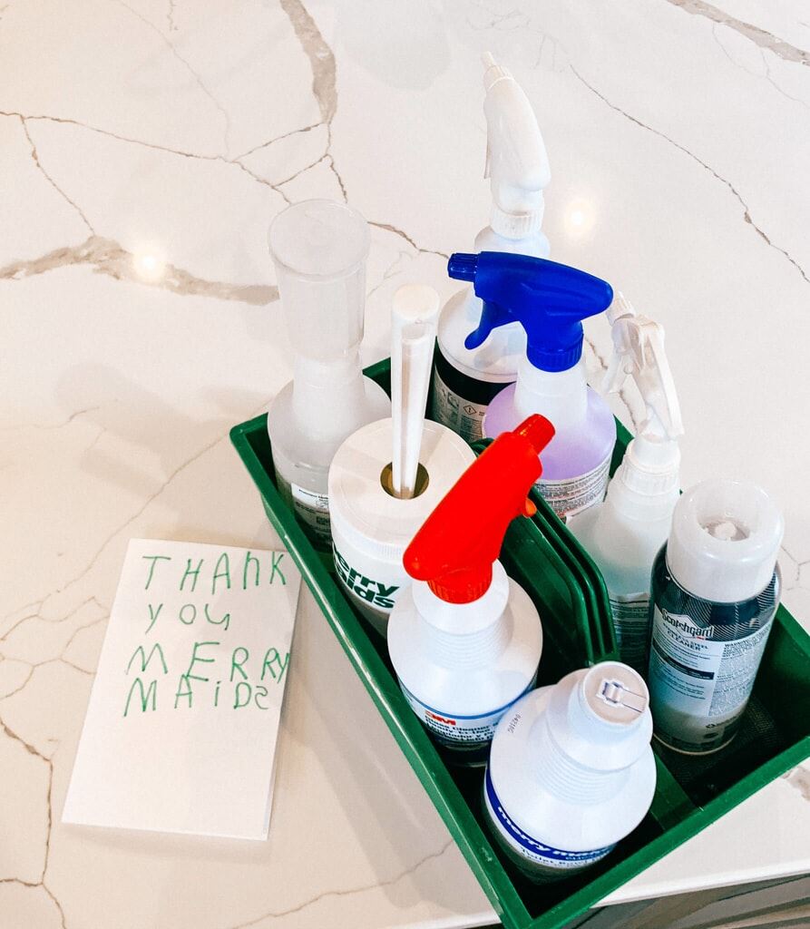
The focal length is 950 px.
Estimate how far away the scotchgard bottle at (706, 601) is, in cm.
41.7
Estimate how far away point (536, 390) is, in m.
0.454
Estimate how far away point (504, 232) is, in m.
0.487
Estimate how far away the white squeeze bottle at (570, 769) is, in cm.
39.0
